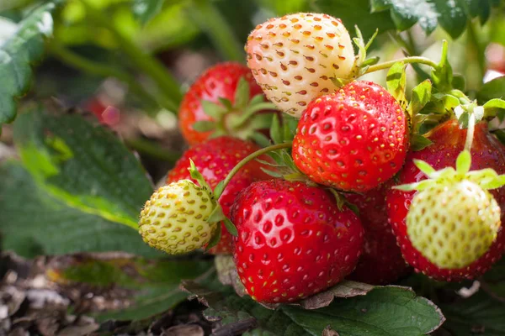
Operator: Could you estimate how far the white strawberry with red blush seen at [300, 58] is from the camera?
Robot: approx. 8.7 in
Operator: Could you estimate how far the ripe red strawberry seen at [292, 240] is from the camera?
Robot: approx. 8.6 in
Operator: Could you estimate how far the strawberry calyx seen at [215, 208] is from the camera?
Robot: approx. 8.6 in
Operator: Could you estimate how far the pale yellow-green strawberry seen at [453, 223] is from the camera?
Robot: approx. 7.5 in
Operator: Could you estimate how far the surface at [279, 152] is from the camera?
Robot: approx. 9.1 in
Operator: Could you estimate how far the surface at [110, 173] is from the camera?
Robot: approx. 11.4 in
